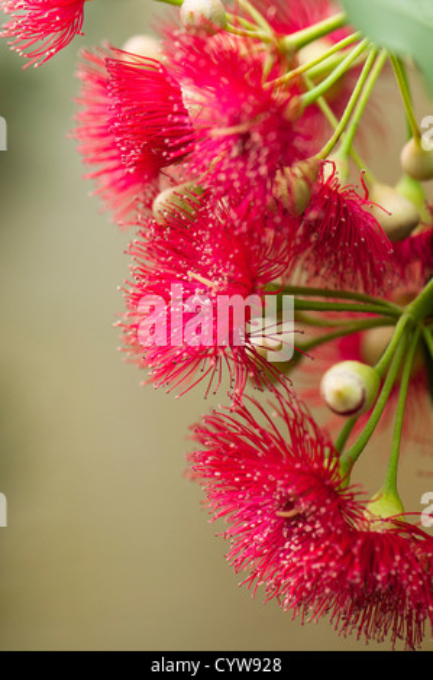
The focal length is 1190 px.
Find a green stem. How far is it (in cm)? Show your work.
Pixel: (400, 417)
Edge pixels: (388, 494), (417, 327)
Size in the image = √((417 - 388)² + (494 - 327)²) = 169 px
Real size ≈ 3.3 cm
Distance = focal length × real size / size in the image = 1190 × 3.3 / 169 = 23.2 cm
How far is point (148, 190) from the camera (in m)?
0.253
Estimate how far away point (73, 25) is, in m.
0.236
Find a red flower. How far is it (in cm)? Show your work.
Pixel: (202, 295)
Edge pixels: (173, 388), (229, 209)
Size in the image = √((229 - 173)² + (388 - 209)²) = 188 px
Real size ≈ 3.6 cm
Distance = focal length × real size / size in the image = 1190 × 3.6 / 188 = 22.8 cm
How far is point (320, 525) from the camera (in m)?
0.220
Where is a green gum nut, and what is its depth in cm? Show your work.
Pixel: (349, 388)
Edge pixels: (322, 395), (380, 379)
Size in the image = √((380 - 322)² + (395 - 379)²) = 60 px
Real size ≈ 1.1 cm
Distance = focal length × real size / size in the image = 1190 × 1.1 / 60 = 21.8 cm
